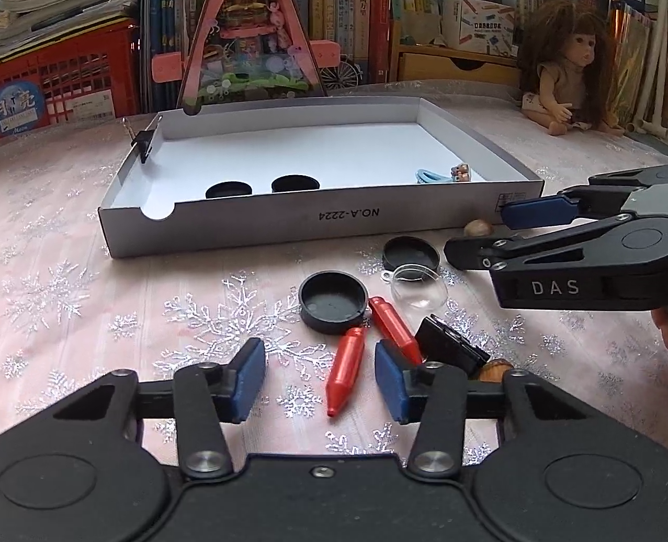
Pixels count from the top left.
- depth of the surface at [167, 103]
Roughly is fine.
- Around 46cm.
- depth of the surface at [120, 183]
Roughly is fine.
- Around 24cm.
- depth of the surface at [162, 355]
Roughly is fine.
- Around 17cm.
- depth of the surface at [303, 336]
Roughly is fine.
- Around 18cm.
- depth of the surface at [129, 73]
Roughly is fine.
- Around 41cm.
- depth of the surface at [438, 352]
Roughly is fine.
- Around 17cm.
